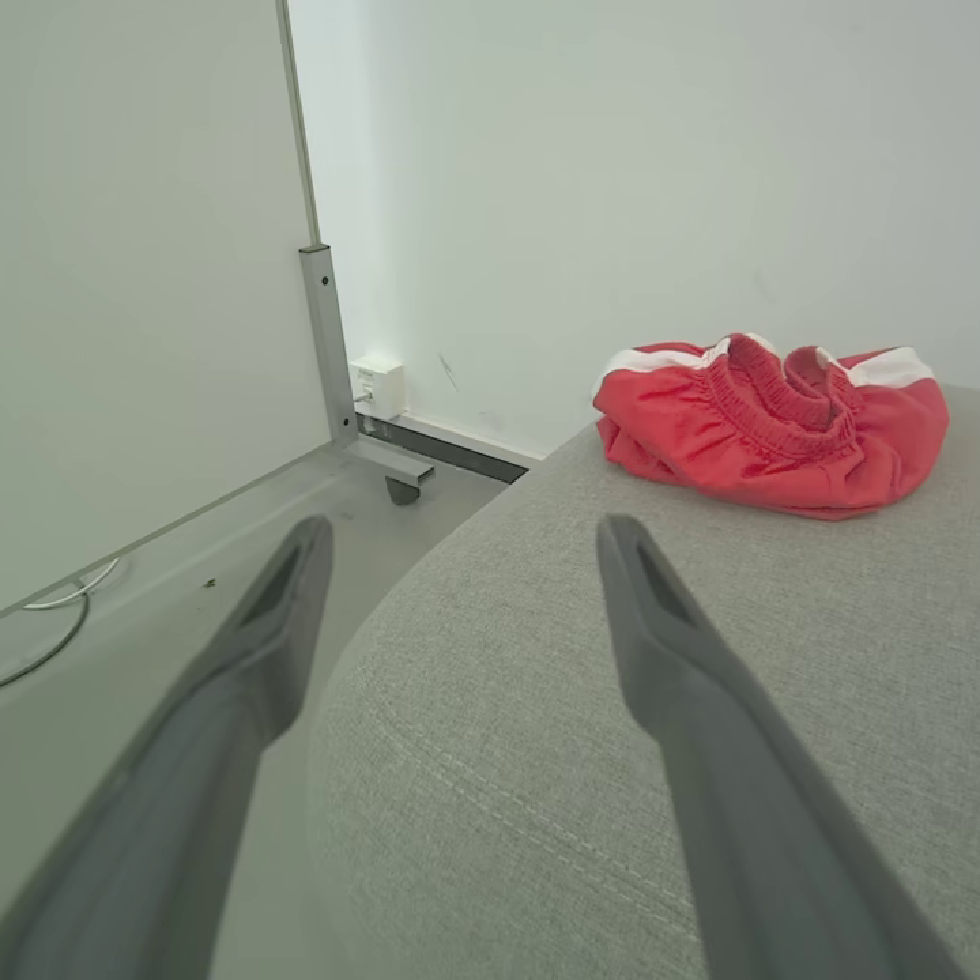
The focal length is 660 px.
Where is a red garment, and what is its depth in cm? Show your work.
Pixel: (803, 433)
Opposite edges: (602, 412), (941, 439)
Span in pixels = sqrt((941 - 602)**2 + (439 - 412)**2) = 340 px
True span ~ 18.5 cm
Distance = focal length * true span / span in pixels = 660 * 18.5 / 340 = 35.9 cm
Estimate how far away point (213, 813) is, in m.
0.067
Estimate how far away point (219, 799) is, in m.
0.069
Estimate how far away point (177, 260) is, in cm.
75.7
